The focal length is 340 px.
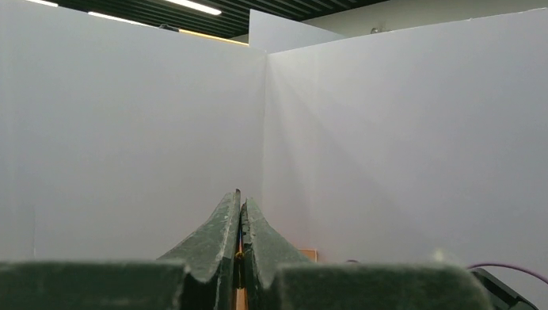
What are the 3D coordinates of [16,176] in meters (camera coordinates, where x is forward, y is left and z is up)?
(0.735, 0.594, -0.049)

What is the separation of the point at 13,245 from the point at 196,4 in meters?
1.97

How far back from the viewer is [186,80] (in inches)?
41.05

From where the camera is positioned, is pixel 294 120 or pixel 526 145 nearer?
pixel 526 145

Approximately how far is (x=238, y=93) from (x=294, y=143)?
0.26 m

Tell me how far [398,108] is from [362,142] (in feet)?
0.46

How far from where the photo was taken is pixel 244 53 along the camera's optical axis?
3.913ft

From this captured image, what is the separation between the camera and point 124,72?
35.52 inches

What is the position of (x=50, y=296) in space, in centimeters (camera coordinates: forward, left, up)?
(2.9, 2.0, -1.3)

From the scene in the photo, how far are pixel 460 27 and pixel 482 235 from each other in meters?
0.50

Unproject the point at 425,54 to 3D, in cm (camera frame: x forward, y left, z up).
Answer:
(92.1, -39.1, 26.1)

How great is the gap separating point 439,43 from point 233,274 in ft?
3.19

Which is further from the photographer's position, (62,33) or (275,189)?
(275,189)

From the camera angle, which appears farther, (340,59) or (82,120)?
(340,59)

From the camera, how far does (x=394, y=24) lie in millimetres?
2502

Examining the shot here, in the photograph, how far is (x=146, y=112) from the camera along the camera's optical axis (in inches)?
37.77

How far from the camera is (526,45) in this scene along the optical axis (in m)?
0.79

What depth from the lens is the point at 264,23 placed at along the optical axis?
4.677ft

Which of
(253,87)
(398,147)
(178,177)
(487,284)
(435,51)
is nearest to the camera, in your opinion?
(487,284)

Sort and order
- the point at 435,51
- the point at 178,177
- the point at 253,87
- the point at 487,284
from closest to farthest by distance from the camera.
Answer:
1. the point at 487,284
2. the point at 435,51
3. the point at 178,177
4. the point at 253,87

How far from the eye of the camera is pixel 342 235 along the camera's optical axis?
1095mm

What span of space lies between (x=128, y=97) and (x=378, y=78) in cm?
70.7

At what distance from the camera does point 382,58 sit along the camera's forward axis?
0.99m
